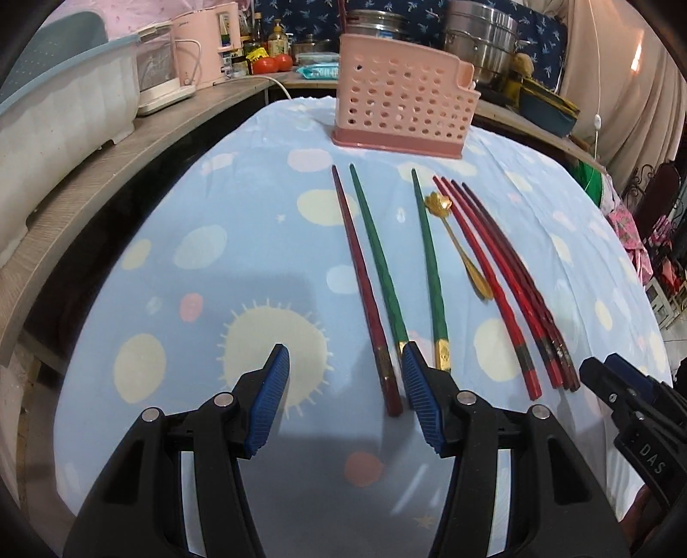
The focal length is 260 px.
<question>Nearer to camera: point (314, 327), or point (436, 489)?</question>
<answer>Point (436, 489)</answer>
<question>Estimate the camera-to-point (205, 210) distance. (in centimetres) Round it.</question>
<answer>~21 centimeters</answer>
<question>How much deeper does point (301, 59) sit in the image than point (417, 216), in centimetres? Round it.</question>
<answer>~40 centimeters</answer>
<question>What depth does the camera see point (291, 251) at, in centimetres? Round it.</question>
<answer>~19 centimeters</answer>
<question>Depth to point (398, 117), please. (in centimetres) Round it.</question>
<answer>~28 centimeters</answer>
